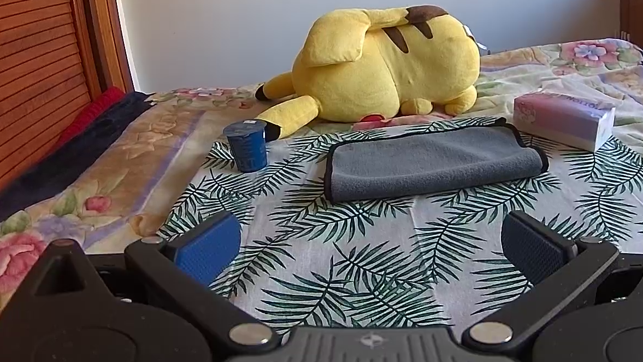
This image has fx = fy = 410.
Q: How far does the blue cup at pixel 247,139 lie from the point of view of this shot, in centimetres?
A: 57.7 cm
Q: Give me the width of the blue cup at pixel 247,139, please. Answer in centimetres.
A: 5.5 cm
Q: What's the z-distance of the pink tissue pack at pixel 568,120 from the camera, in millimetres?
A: 568 mm
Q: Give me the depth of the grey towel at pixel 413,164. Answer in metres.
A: 0.560 m
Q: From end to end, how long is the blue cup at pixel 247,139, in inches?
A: 3.1 in
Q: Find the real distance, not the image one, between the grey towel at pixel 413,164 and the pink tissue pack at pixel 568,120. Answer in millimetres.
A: 248 mm
